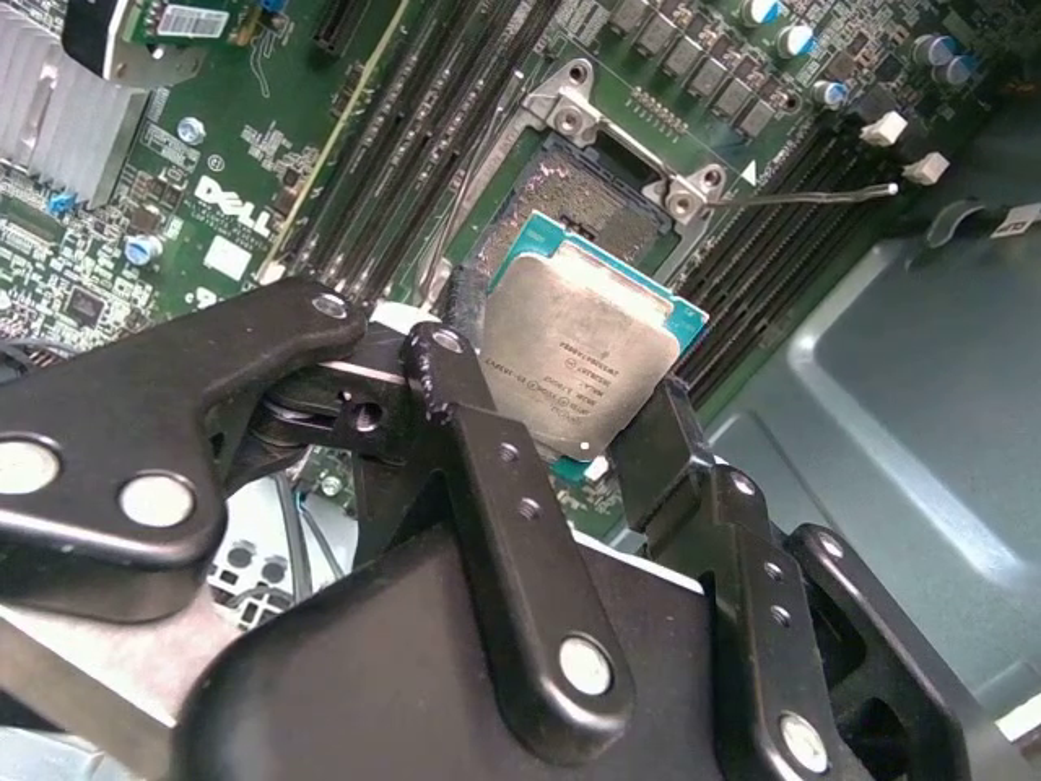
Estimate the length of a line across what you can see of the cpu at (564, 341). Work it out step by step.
Physical size ~ 4.3 cm
Edge pixels: (489, 295), (651, 395)
Size in pixels = sqrt((651 - 489)**2 + (395 - 295)**2) = 190 px
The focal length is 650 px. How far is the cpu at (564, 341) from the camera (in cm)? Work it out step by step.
Depth = focal length * physical size / size in pixels = 650 * 4.3 / 190 = 14.7 cm
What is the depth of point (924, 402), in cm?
18.1
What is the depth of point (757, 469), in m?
0.224
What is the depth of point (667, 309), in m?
0.138
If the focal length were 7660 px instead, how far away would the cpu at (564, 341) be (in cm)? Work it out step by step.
Depth = focal length * physical size / size in pixels = 7660 * 4.3 / 190 = 173.4 cm
